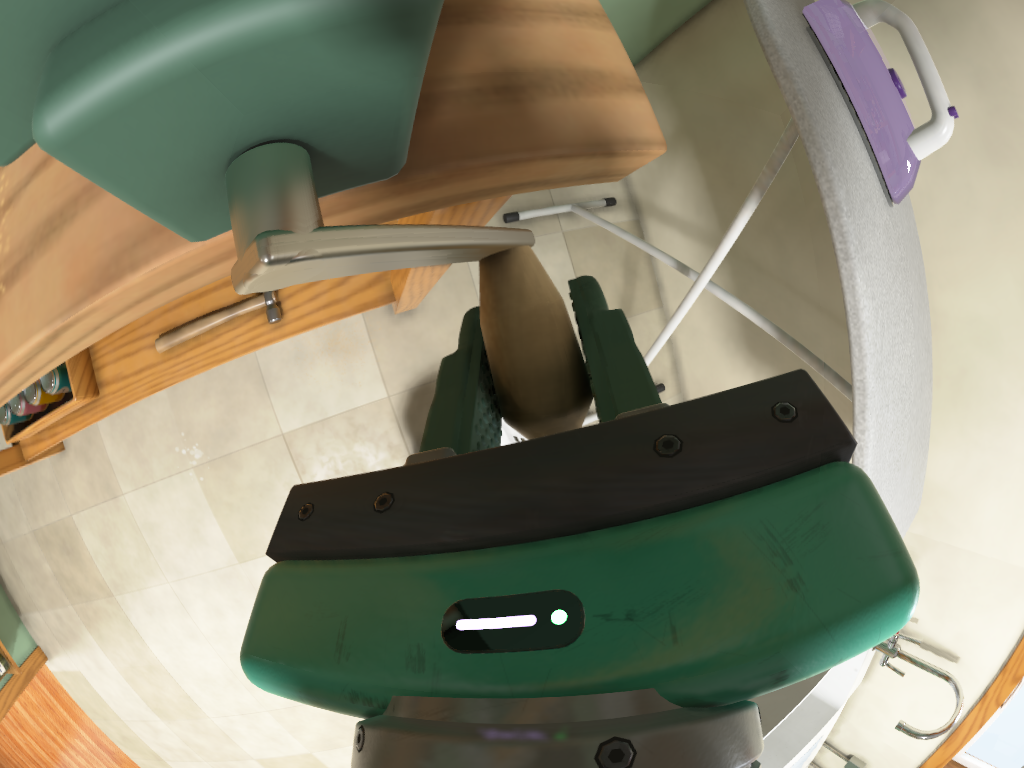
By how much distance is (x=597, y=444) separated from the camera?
0.06 meters

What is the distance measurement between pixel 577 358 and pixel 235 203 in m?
0.09

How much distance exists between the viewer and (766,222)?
762 mm

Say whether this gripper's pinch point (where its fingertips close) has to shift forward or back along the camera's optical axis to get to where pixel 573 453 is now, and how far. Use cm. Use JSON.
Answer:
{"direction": "back", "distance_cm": 8.7}

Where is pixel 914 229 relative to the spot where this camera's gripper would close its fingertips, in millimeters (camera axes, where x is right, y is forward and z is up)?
(632, 212, 219)

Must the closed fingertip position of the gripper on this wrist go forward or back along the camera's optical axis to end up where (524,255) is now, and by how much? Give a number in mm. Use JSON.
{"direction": "back", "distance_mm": 43}

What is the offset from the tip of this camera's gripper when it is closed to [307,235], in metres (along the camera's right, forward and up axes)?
(-0.040, -0.097, -0.004)

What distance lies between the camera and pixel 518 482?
0.06m

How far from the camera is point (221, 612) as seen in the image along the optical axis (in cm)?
85.3

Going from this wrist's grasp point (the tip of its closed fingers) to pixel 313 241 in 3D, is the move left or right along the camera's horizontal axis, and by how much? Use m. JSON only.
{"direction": "left", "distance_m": 0.039}

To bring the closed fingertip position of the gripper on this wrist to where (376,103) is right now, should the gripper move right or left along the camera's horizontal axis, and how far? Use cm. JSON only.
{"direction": "left", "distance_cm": 3.1}

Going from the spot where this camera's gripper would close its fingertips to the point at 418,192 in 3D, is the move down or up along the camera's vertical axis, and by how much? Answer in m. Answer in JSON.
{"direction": "up", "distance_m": 0.041}

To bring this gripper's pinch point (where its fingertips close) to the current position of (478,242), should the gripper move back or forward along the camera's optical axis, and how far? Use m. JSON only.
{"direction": "back", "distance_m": 0.060}

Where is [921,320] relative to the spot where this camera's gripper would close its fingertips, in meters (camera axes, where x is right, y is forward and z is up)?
(0.619, 0.220, 0.070)

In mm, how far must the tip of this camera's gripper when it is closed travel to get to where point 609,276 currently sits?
1105

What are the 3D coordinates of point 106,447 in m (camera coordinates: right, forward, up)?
(-1.181, 0.713, -0.185)

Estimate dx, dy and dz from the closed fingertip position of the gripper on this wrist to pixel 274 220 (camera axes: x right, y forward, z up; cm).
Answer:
(-4.4, -10.1, -0.2)

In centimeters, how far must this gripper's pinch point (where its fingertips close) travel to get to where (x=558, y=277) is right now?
101.4

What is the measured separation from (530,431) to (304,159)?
0.09 m
